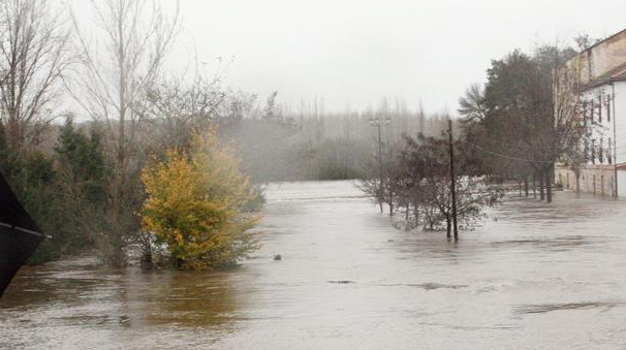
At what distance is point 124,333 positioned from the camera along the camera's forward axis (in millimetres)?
14248

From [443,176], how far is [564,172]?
4659cm

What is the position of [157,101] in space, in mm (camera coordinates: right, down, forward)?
(-4648, -2189, 32922)

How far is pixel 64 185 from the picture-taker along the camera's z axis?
2730cm

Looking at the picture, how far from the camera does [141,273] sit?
23403 millimetres

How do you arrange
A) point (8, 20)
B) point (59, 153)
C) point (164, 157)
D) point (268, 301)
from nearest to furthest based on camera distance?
point (268, 301) → point (164, 157) → point (59, 153) → point (8, 20)

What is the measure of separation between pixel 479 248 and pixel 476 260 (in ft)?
12.2

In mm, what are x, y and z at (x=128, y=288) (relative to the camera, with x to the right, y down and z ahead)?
(-3399, 2095, 20221)

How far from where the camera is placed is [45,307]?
58.3 feet

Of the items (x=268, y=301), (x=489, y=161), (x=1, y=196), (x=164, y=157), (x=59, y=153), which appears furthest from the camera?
(x=489, y=161)

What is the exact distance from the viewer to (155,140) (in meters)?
27.8

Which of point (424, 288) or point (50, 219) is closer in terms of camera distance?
point (424, 288)

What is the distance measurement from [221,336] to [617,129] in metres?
54.6

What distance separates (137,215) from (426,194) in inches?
538

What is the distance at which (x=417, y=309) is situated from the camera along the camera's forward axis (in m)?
16.1

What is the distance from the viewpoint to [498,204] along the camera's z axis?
2097 inches

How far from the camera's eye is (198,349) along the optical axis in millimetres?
12822

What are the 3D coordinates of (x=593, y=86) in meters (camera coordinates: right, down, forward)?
(17.26, -5.46, 68.78)

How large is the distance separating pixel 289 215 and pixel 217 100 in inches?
461

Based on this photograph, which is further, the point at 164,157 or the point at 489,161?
the point at 489,161

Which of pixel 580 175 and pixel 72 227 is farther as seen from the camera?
pixel 580 175

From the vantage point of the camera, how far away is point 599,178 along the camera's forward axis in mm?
67600

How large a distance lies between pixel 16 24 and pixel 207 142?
16517 millimetres
